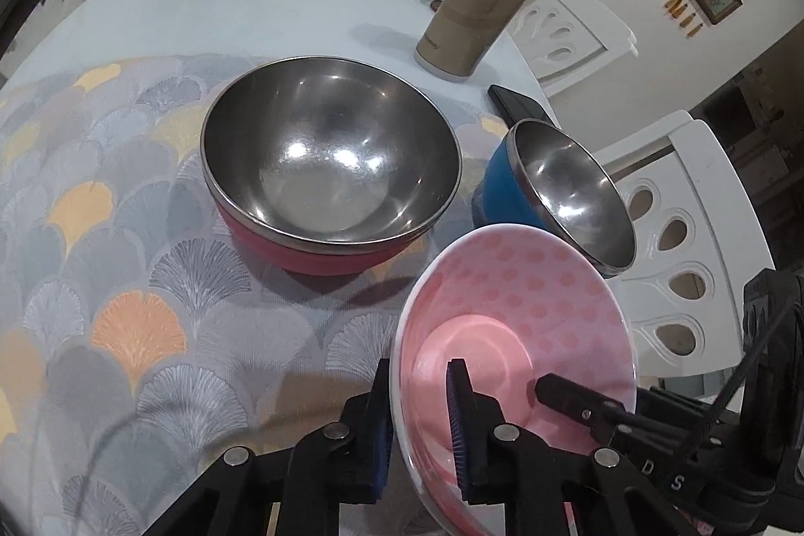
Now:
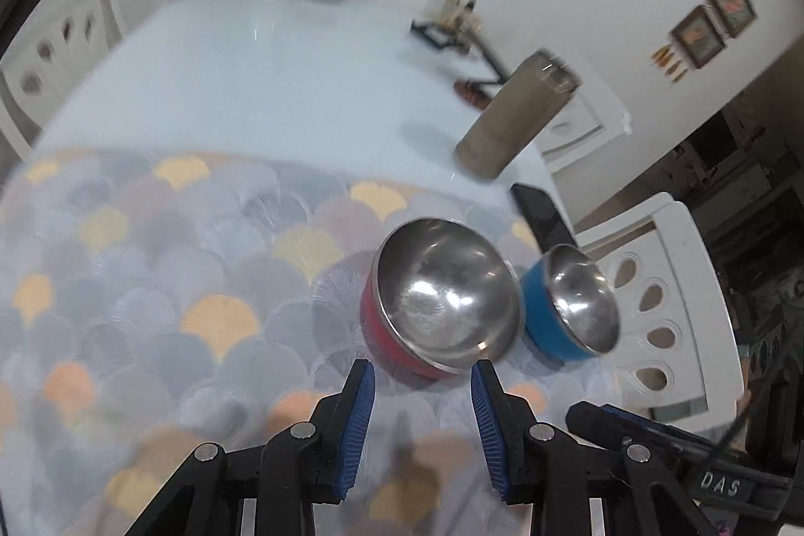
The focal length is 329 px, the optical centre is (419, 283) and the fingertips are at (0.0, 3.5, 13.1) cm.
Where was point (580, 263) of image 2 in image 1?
[563, 147]
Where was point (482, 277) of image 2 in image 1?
[393, 128]
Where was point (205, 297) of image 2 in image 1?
[75, 186]
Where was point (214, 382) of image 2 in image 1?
[56, 279]
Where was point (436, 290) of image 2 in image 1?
[323, 148]
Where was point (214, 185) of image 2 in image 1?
[120, 81]
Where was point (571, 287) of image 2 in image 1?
[559, 184]
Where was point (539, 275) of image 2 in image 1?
[503, 155]
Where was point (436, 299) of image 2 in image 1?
[323, 160]
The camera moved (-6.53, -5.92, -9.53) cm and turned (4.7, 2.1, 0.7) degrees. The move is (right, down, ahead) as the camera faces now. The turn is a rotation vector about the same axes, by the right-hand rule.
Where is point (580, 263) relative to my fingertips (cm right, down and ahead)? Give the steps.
Same point in image 1: (563, 147)
Lens distortion: too large to triangulate
Estimated depth ≈ 32.0 cm
Right of the camera ≈ 17.2 cm
Down from the camera ≈ -2.1 cm
Offset = (right, down, depth) - fingertips = (17.2, -2.1, 32.0) - (0.0, 3.5, 13.1) = (17.2, -5.6, 18.9) cm
Between the fingers? no
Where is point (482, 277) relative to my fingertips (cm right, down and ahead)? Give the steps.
Same point in image 1: (393, 128)
Lens distortion: small
Corrected for the turn = (393, 128) rotated by (-4.7, -2.1, -0.7) degrees = (380, 160)
Disparity in y = 160 - 277 = -117 px
Pixels from centre = 160 - 283 = -123 px
Depth = (focal length · move down - pixels from centre · move ahead) / disparity = (329 · (-5.92) - (-123) · (-9.53)) / (-117) = (-1947.68 - 1172.19) / (-117) = -3119.87 / (-117) = 26.7 cm
Right of the camera = (x - centre x) · depth / focal length = (482 - 419) · 26.7 / 329 = 5.1 cm
Down from the camera = (y - centre y) · depth / focal length = (277 - 283) · 26.7 / 329 = -0.5 cm
Offset = (right, down, depth) - fingertips = (5.1, -0.5, 26.7) - (0.0, 3.5, 13.1) = (5.1, -4.0, 13.6) cm
Between the fingers? no
